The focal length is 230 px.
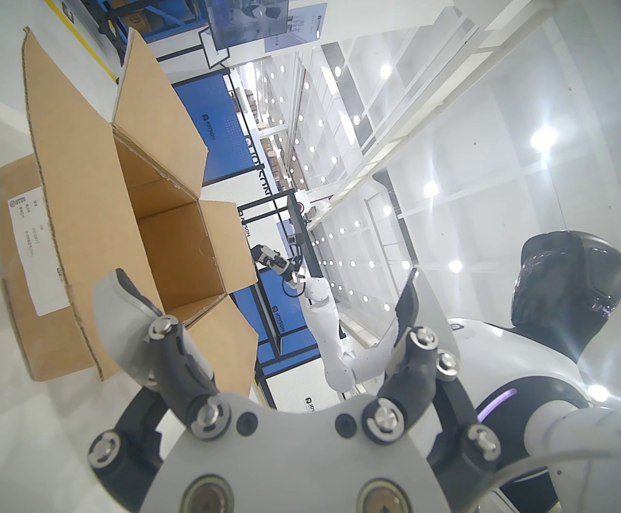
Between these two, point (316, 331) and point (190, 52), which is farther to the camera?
point (190, 52)

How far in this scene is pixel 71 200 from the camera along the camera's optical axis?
134mm

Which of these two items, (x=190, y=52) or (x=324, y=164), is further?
(x=324, y=164)

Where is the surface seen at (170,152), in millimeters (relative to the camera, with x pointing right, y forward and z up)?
(-202, 361, 172)

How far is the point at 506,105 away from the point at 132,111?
536.3 cm

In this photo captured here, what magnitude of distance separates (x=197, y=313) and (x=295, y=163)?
7211 mm

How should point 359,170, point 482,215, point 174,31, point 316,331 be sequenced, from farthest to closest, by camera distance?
point 359,170 → point 482,215 → point 174,31 → point 316,331

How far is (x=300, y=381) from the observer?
324.1cm

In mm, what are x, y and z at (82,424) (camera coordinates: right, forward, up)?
(-257, 253, -196)

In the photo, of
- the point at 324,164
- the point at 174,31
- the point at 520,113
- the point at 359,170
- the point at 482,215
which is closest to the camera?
the point at 174,31

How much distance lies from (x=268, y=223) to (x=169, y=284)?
281.8 cm

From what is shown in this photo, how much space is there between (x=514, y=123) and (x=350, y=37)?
9.633 feet

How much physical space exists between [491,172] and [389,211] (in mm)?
2326

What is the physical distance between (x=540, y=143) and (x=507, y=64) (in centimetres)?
133.8

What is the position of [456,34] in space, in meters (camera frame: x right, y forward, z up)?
(2.404, 3.168, 3.404)

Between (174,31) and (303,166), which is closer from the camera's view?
(174,31)

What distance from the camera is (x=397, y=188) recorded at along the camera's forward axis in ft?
18.631

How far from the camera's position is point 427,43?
11.706 feet

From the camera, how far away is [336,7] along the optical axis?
2.642 metres

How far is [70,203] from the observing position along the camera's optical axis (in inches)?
5.20

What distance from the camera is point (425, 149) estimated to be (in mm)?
4820

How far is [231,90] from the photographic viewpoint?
3.346m

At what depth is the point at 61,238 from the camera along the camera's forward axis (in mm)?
118
